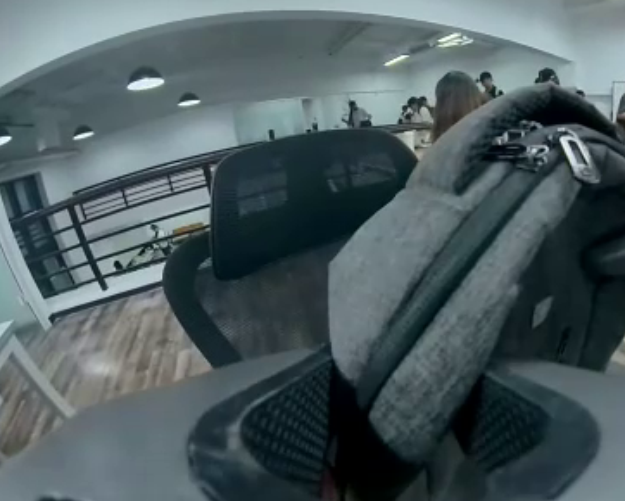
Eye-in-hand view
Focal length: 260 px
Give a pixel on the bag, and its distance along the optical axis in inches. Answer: (465, 270), 3.1 inches
